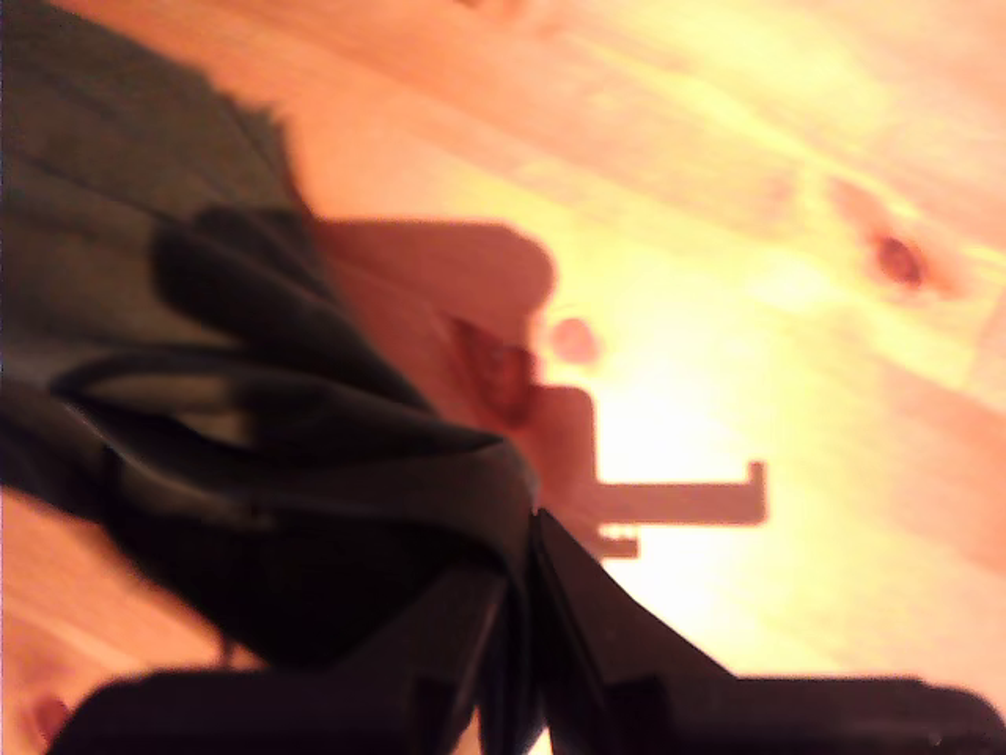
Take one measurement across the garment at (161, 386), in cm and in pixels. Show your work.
True span ≈ 11.5 cm
Edge pixels: (23, 488), (322, 268)
Span in the image = √((322 - 23)² + (488 - 268)²) = 371 px
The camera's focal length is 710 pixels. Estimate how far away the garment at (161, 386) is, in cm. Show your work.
Depth = focal length × true span / span in the image = 710 × 11.5 / 371 = 22.0 cm
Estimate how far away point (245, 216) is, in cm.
22.3
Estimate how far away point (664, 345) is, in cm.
22.8
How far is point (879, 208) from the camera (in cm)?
23.1
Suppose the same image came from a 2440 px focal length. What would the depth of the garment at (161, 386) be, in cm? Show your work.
Depth = focal length × true span / span in the image = 2440 × 11.5 / 371 = 75.6 cm
